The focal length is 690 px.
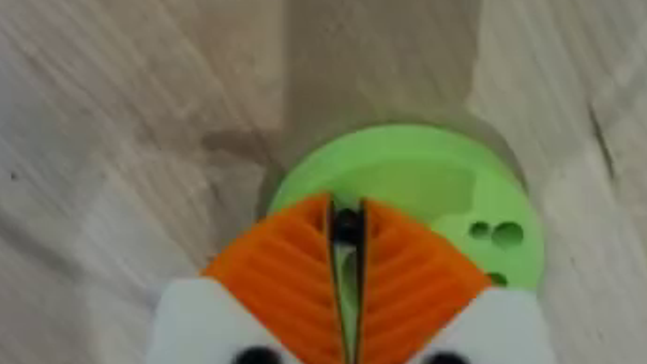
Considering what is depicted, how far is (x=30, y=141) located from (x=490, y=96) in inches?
5.47

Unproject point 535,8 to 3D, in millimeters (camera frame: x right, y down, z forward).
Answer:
(59, -48, 190)

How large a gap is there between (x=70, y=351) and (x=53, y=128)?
0.09m

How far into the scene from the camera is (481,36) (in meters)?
0.19

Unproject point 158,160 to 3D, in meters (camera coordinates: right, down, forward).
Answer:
(-0.051, -0.007, 0.213)

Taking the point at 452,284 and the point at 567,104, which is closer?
the point at 452,284

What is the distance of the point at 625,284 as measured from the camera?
0.24 m

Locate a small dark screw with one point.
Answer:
[346,229]

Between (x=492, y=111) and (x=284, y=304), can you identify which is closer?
(x=284, y=304)

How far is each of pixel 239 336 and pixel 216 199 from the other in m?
0.08

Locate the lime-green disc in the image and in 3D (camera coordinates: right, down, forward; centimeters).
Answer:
[479, 201], at (4.5, 0.6, 19.9)

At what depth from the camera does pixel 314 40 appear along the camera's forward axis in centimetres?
19.4

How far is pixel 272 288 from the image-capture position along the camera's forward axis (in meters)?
0.17

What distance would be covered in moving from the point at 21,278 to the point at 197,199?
70 millimetres

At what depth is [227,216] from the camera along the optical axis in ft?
0.74

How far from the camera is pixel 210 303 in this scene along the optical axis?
158 mm

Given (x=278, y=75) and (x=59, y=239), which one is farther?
(x=59, y=239)

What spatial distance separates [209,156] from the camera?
21.3cm

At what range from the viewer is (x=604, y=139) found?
21.2 centimetres
